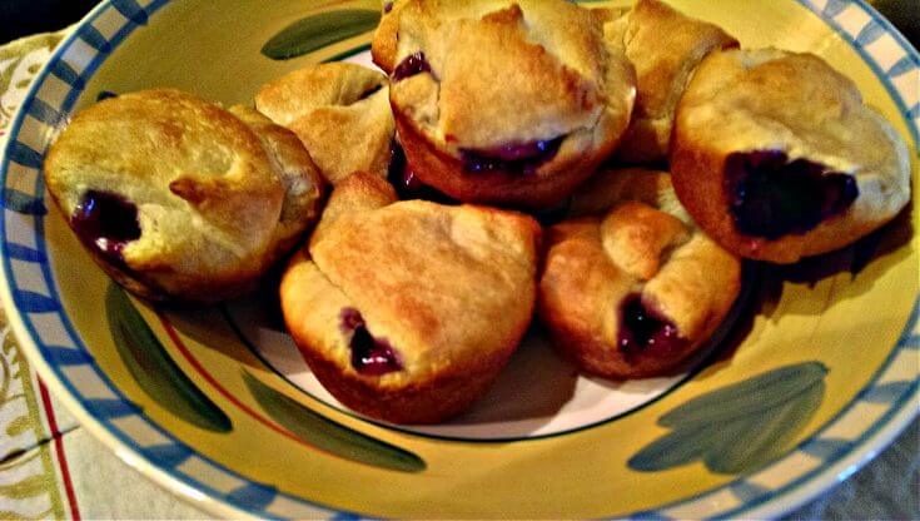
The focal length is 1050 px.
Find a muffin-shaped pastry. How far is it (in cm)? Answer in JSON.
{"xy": [183, 192], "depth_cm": 26.6}
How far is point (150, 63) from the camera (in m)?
0.338
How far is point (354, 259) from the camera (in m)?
0.271
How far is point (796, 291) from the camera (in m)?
0.296
